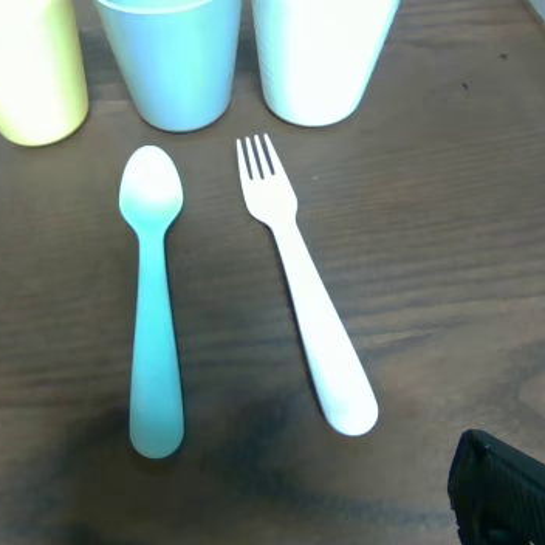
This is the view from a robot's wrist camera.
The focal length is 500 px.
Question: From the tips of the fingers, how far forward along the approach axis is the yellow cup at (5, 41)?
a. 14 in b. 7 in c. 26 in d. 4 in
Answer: b.

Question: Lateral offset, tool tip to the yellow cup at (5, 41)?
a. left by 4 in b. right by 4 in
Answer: a.

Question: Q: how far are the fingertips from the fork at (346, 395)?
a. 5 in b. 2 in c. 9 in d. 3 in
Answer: a.

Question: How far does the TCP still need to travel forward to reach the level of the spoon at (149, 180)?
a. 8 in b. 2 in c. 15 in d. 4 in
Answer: a.

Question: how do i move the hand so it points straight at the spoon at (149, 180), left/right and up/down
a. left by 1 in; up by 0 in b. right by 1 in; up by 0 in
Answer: a.

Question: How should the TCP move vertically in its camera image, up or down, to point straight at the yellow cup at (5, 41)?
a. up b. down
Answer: a.

